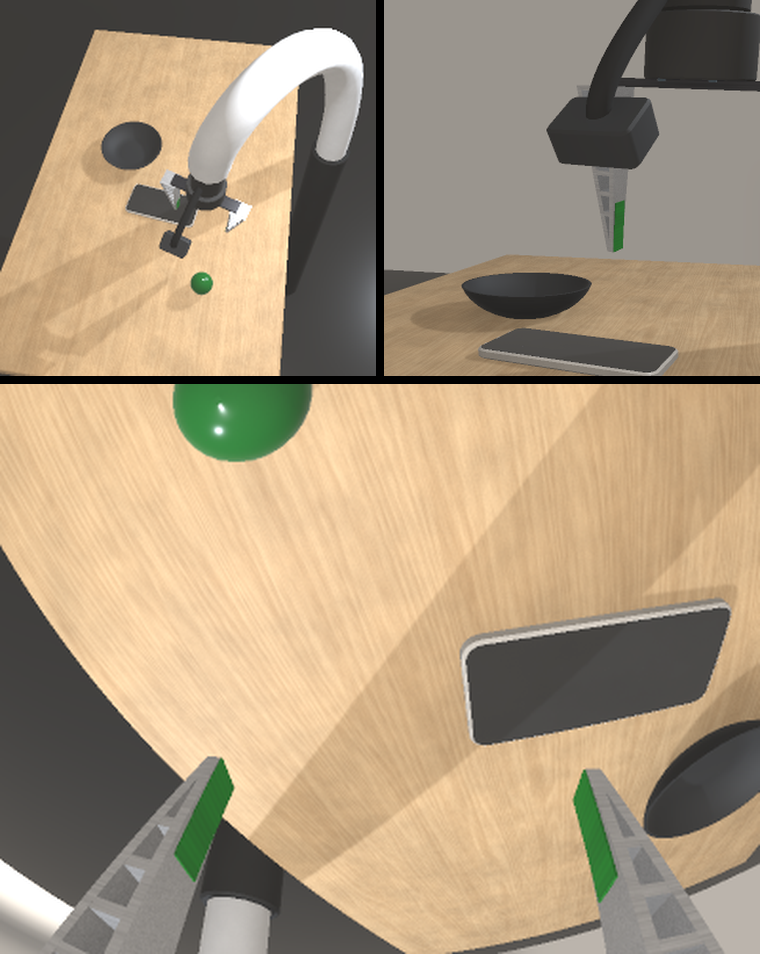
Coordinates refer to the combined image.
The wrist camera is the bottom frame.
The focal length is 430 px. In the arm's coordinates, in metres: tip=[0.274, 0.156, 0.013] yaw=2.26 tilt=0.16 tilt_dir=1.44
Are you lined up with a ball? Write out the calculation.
Ball: at (242, 394)
Where the gripper would land: (390, 611)
Offset right in the picture ≈ -0.038 m
Offset up in the picture ≈ 0.103 m
Picture right, in the arm's axes = (cos(yaw), sin(yaw)) = (cos(2.26), sin(2.26)) = (-0.636, 0.772)
Picture up, in the arm's axes = (-sin(yaw), cos(yaw)) = (-0.772, -0.636)
Move = offset right × picture right + offset up × picture up = -0.038 × (-0.636, 0.772) + 0.103 × (-0.772, -0.636) = (-0.055, -0.095) m
Goal = tip + move = (0.274, 0.156) + (-0.055, -0.095) = (0.219, 0.061) m
Length of the move = √((-0.055)² + (-0.095)²) = 0.110 m
Lined up (within 0.02 m)? 0.110 ≥ 0.02, so no
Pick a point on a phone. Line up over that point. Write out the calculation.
Phone: at (589, 670)
Where the gripper would land: (390, 611)
Offset right in the picture ≈ 0.102 m
Offset up in the picture ≈ -0.035 m
Picture right, in the arm's axes = (cos(yaw), sin(yaw)) = (cos(2.26), sin(2.26)) = (-0.636, 0.772)
Picture up, in the arm's axes = (-sin(yaw), cos(yaw)) = (-0.772, -0.636)
Move = offset right × picture right + offset up × picture up = 0.102 × (-0.636, 0.772) + (-0.035) × (-0.772, -0.636) = (-0.038, 0.101) m
Goal = tip + move = (0.274, 0.156) + (-0.038, 0.101) = (0.236, 0.257) m
Length of the move = √((-0.038)² + 0.101²) = 0.108 m
Lined up to begin with (within 0.02 m)? 0.108 ≥ 0.02, so no
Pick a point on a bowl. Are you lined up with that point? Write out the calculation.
Bowl: at (717, 778)
Where the gripper would land: (390, 611)
Offset right in the picture ≈ 0.281 m
Offset up in the picture ≈ -0.178 m
Picture right, in the arm's axes = (cos(yaw), sin(yaw)) = (cos(2.26), sin(2.26)) = (-0.636, 0.772)
Picture up, in the arm's axes = (-sin(yaw), cos(yaw)) = (-0.772, -0.636)
Move = offset right × picture right + offset up × picture up = 0.281 × (-0.636, 0.772) + (-0.178) × (-0.772, -0.636) = (-0.041, 0.330) m
Goal = tip + move = (0.274, 0.156) + (-0.041, 0.330) = (0.233, 0.486) m
Length of the move = √((-0.041)² + 0.330²) = 0.333 m
Lined up (within 0.02 m)? 0.333 ≥ 0.02, so no
